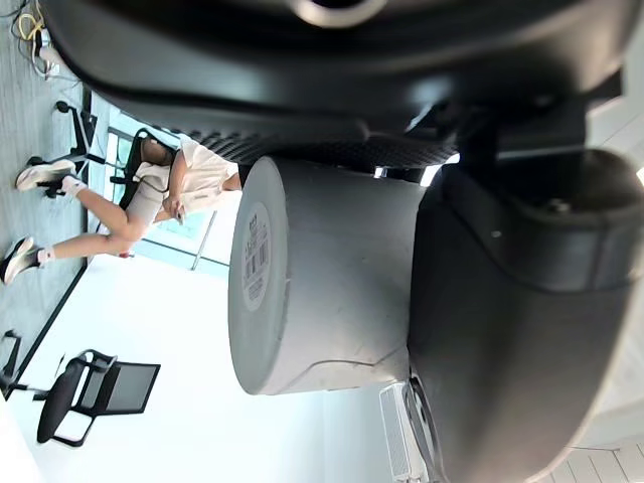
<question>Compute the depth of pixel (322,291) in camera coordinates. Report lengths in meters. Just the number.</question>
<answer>0.064</answer>
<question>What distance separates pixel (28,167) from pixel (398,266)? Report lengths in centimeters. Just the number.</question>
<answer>224.1</answer>
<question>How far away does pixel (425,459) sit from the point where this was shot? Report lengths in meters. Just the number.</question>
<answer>0.071</answer>
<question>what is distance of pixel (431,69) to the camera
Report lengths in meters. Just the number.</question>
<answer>0.040</answer>
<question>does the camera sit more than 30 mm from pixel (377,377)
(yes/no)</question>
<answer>Yes.</answer>
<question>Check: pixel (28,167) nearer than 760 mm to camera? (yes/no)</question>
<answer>No.</answer>
